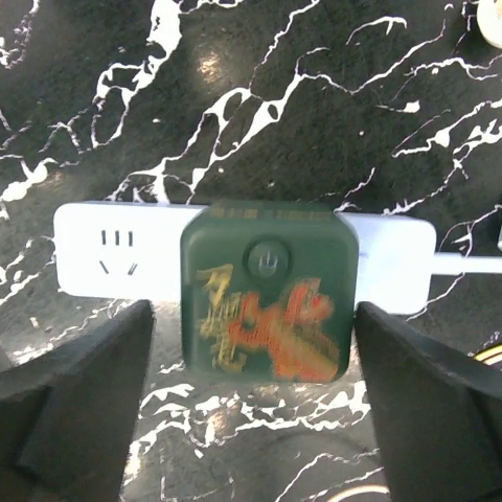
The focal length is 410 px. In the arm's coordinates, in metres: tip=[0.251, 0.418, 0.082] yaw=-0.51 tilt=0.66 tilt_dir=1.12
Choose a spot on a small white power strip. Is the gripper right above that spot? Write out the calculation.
Small white power strip: pixel (118, 248)
Spot straight below the gripper: (253, 308)
Error right in the picture ≈ -0.064 m
Error up in the picture ≈ 0.014 m
Picture right, in the arm's axes = (cos(yaw), sin(yaw)) = (cos(-0.51), sin(-0.51)) = (0.873, -0.488)
Picture up, in the arm's axes = (-sin(yaw), cos(yaw)) = (0.488, 0.873)
Move = error right · picture right + error up · picture up = -0.064 · (0.873, -0.488) + 0.014 · (0.488, 0.873) = (-0.049, 0.043) m
New position = tip + move = (0.251, 0.418) + (-0.049, 0.043) = (0.202, 0.461) m
Distance to move = √((-0.049)² + 0.043²) = 0.065 m
Lined up (within 0.02 m)? 0.065 ≥ 0.02, so no
